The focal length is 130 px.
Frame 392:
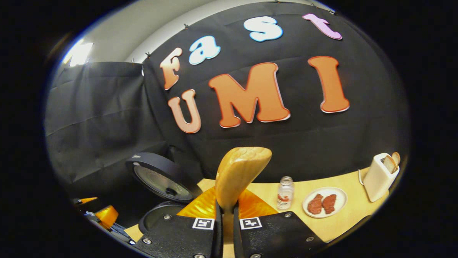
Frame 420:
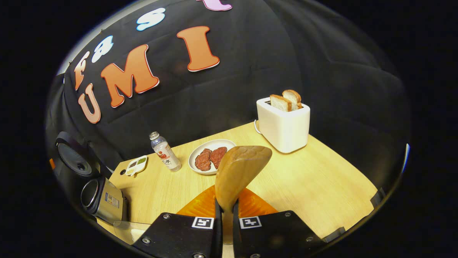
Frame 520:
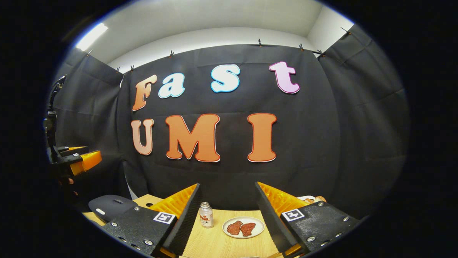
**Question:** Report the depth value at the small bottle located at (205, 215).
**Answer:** 410mm

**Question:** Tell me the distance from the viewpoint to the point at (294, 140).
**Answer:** 663mm

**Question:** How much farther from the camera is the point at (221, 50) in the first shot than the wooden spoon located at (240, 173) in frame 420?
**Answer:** 487mm

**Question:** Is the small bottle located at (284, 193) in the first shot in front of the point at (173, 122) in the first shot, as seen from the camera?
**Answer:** yes

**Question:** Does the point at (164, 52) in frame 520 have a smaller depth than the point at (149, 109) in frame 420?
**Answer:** no

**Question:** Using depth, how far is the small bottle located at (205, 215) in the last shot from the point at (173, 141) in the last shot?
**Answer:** 525mm

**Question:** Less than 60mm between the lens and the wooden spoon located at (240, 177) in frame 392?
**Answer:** no

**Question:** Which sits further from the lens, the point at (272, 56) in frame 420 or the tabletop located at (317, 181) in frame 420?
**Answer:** the point at (272, 56) in frame 420

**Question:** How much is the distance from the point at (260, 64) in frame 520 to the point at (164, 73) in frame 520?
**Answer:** 746mm

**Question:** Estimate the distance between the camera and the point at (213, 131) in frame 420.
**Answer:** 725mm

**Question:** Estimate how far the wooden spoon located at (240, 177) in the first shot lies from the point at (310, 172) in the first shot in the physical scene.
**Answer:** 683mm

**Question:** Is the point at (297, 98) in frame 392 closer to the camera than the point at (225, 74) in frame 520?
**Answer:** yes

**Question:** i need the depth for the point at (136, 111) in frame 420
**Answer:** 552mm

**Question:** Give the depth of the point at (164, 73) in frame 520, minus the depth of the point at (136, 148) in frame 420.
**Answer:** 153mm

